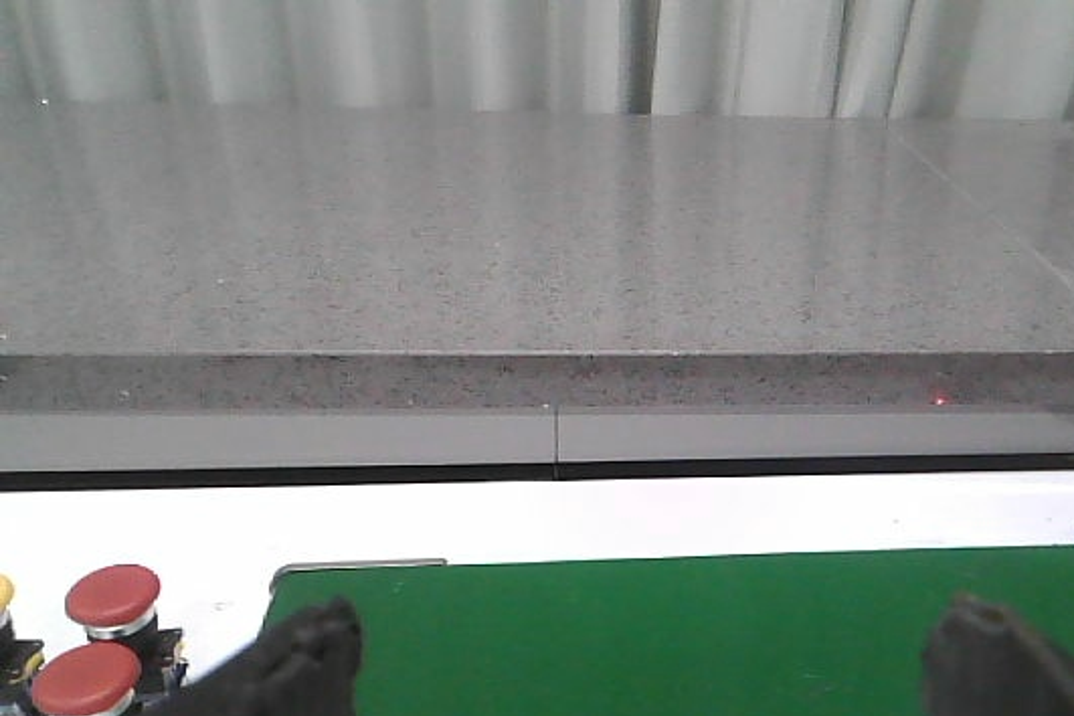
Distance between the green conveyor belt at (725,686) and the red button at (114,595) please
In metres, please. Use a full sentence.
A string stretched from the green conveyor belt at (725,686) to the red button at (114,595) would measure 0.27 metres.
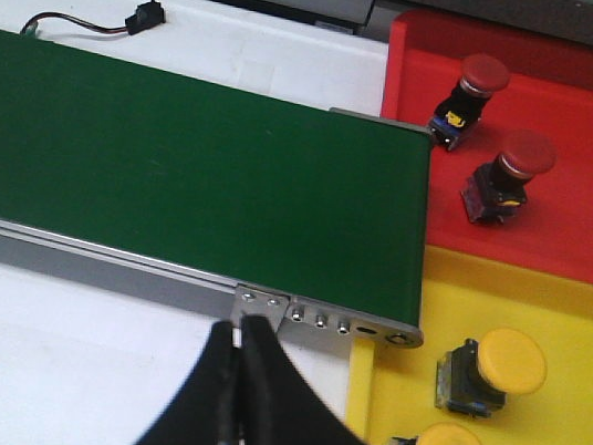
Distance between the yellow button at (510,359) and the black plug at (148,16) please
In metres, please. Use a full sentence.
A string stretched from the yellow button at (510,359) to the black plug at (148,16) would measure 0.41 metres.
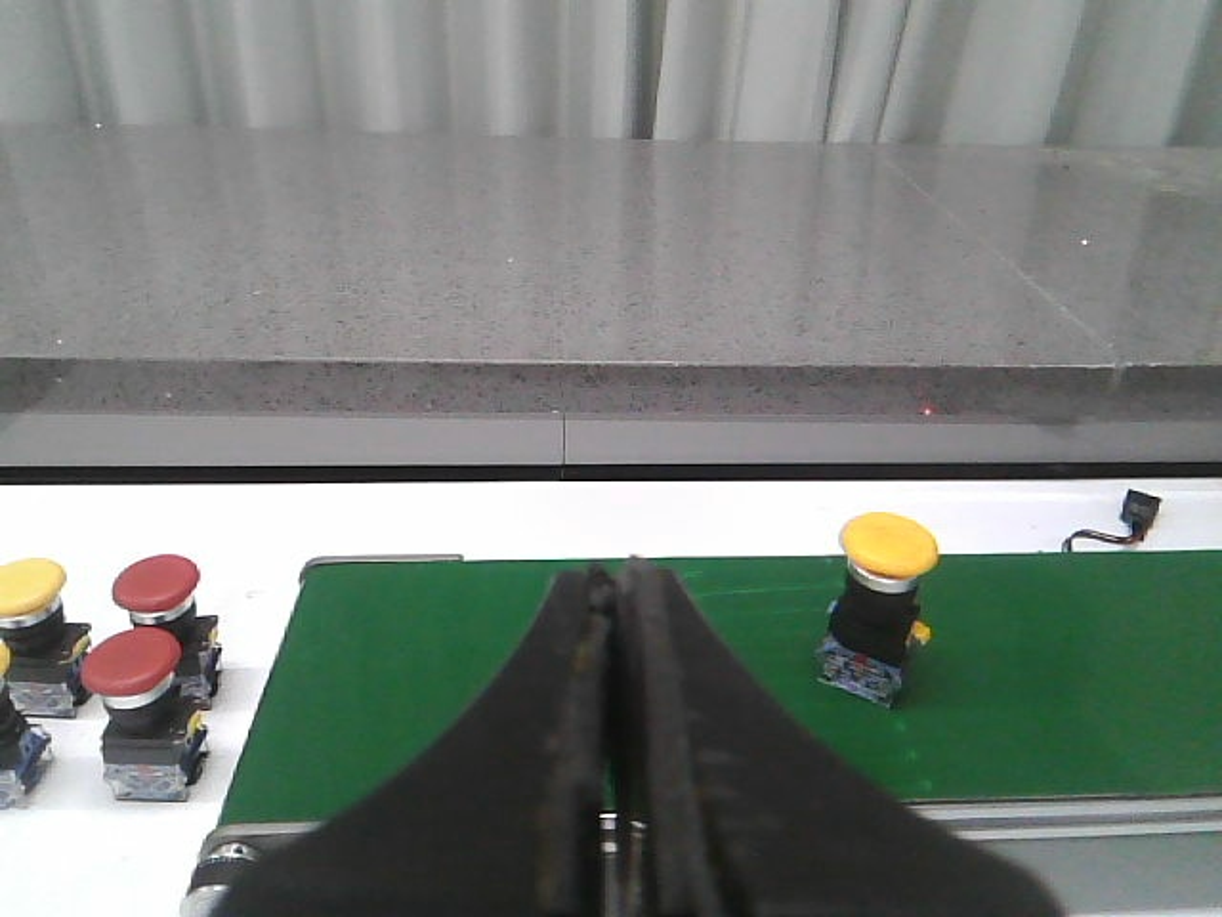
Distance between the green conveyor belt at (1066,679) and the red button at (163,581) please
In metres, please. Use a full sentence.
A string stretched from the green conveyor belt at (1066,679) to the red button at (163,581) would measure 0.41 metres.
